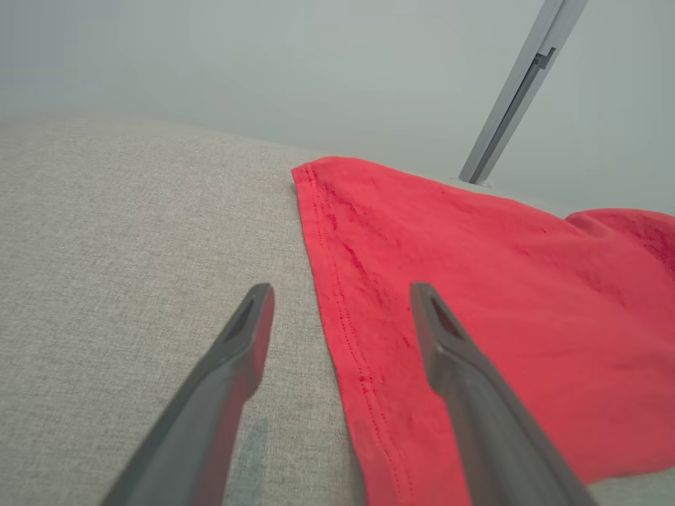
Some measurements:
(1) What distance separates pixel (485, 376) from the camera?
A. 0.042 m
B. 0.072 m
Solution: B. 0.072 m
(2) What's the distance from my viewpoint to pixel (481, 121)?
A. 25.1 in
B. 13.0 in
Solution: A. 25.1 in
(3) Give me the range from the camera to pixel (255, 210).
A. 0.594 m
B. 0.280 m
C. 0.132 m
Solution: B. 0.280 m
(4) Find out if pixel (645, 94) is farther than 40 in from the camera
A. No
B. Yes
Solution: A. No
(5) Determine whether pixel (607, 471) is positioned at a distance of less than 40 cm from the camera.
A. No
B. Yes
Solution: B. Yes
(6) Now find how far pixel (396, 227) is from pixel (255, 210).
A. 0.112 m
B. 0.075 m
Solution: A. 0.112 m
